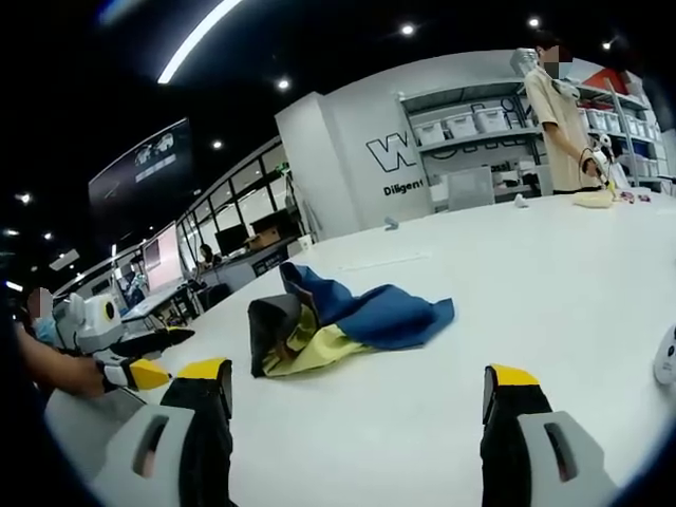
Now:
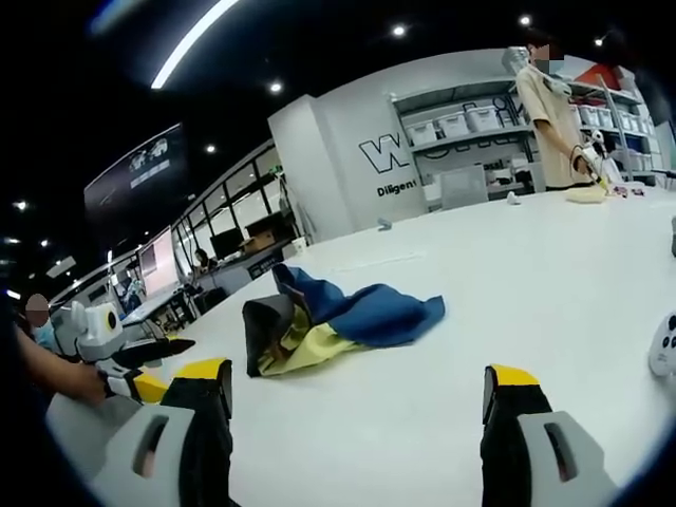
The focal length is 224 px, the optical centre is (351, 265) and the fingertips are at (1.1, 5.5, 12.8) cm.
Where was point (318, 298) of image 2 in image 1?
[326, 298]
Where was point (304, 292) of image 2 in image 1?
[312, 291]
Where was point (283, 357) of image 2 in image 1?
[289, 358]
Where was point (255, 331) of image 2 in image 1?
[260, 330]
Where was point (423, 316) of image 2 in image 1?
[432, 318]
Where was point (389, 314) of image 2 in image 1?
[398, 316]
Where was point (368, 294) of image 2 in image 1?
[376, 295]
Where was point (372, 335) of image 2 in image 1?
[380, 337]
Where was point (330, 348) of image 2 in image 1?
[337, 349]
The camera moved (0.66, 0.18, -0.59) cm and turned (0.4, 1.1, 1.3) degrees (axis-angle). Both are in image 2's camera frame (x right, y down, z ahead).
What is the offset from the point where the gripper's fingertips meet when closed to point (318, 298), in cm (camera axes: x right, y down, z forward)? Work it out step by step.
In image 1: (326, 298)
Lens distortion: small
Corrected for the turn = (326, 298) rotated by (-0.4, -1.1, -1.3) degrees = (322, 300)
Shift in x = 322 - 318 = 4 px, too small to triangulate
Estimated depth: about 32.5 cm
Right of the camera = (x - centre x) * depth / focal length = (318 - 351) * 32.5 / 224 = -4.8 cm
Down from the camera = (y - centre y) * depth / focal length = (298 - 265) * 32.5 / 224 = 4.8 cm
Offset = (right, down, depth) - fingertips = (-4.8, 4.8, 32.5) - (1.1, 5.5, 12.8) = (-5.9, -0.7, 19.7) cm
Would closing now pinch that exact spot? no
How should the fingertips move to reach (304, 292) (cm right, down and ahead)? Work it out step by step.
In image 1: (312, 291)
Lens distortion: small
Corrected for the turn = (312, 291) rotated by (-0.4, -1.1, -1.3) degrees = (308, 294)
Shift in x = 308 - 304 = 4 px, too small to triangulate
Estimated depth: about 31.6 cm
Right of the camera = (x - centre x) * depth / focal length = (304 - 351) * 31.6 / 224 = -6.6 cm
Down from the camera = (y - centre y) * depth / focal length = (292 - 265) * 31.6 / 224 = 3.8 cm
Offset = (right, down, depth) - fingertips = (-6.6, 3.8, 31.6) - (1.1, 5.5, 12.8) = (-7.7, -1.7, 18.8) cm
Would closing now pinch that exact spot? no
